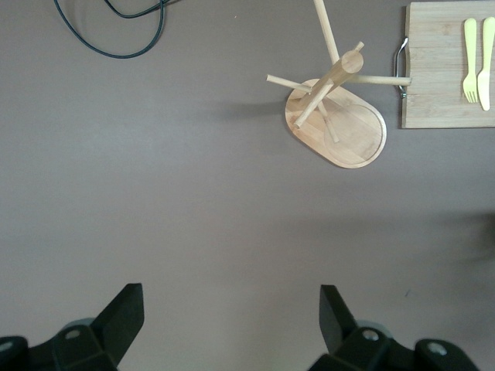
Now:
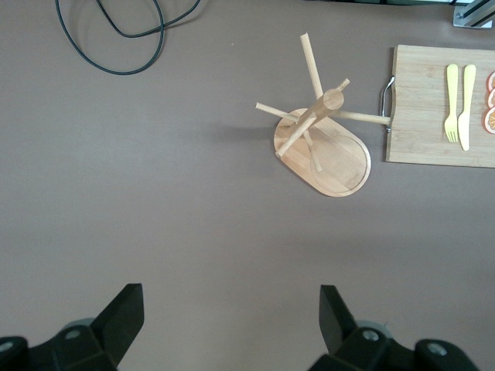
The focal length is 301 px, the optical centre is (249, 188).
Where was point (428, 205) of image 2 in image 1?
[448, 170]
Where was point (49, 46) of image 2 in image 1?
[48, 34]
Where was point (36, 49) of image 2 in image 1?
[35, 38]
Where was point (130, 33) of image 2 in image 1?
[129, 13]
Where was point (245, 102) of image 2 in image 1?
[254, 76]
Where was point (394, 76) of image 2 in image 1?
[407, 37]
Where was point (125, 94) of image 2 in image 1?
[130, 78]
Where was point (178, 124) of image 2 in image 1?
[186, 105]
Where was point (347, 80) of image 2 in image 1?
[361, 43]
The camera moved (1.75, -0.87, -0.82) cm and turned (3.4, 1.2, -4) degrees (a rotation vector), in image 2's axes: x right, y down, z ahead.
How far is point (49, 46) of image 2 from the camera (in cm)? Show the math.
Match in image 1: (48, 34)
Lens distortion: small
Without the rotation = (48, 34) rotated by (-3.4, -1.2, 4) degrees = (55, 41)
Disparity in x = 55 - 49 = 6 px, too small to triangulate
Depth ≈ 61.0 cm
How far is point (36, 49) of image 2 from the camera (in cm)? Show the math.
Match in image 1: (35, 38)
Lens distortion: small
Without the rotation = (35, 38) rotated by (-3.4, -1.2, 4) degrees = (42, 43)
Disparity in x = 42 - 36 = 6 px, too small to triangulate
Depth ≈ 60.9 cm
